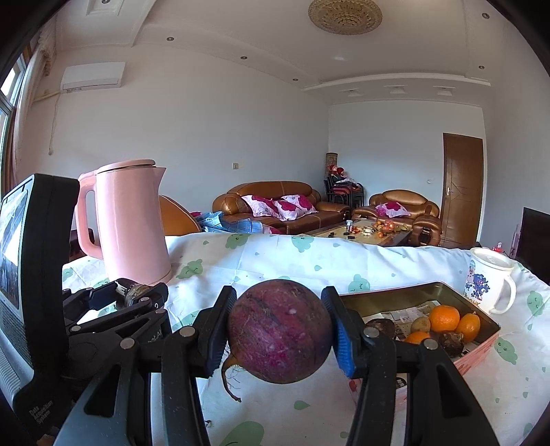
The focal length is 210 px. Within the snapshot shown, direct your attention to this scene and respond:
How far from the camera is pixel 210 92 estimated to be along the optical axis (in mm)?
2330

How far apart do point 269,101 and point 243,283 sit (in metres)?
3.615

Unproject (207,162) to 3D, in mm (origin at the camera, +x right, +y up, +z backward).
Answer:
(-926, 987, -2588)

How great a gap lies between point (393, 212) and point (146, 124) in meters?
3.721

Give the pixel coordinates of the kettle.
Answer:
(131, 222)

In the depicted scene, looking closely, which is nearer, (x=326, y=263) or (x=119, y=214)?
(x=119, y=214)

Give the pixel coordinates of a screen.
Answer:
(31,274)

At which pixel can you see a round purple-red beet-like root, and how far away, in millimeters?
(278, 337), 74 millimeters

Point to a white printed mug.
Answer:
[488,277]

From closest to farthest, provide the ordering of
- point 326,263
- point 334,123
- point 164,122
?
point 326,263 → point 164,122 → point 334,123

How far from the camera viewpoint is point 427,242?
2.591m

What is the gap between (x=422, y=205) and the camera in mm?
3070

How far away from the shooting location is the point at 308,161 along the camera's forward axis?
159.27 inches

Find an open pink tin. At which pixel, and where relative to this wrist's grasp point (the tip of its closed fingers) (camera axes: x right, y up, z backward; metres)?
(429, 292), offset (0.240, -0.052, -0.135)

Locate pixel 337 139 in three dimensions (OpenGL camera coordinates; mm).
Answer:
(1378, 2225, -4326)

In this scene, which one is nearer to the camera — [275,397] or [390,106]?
[275,397]

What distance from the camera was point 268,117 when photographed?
3.147m

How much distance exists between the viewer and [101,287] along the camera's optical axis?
0.443 ft

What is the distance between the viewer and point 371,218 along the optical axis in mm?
3189

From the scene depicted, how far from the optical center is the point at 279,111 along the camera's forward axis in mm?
3296

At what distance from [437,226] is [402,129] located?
2.150 m

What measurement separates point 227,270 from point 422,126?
179.35 inches
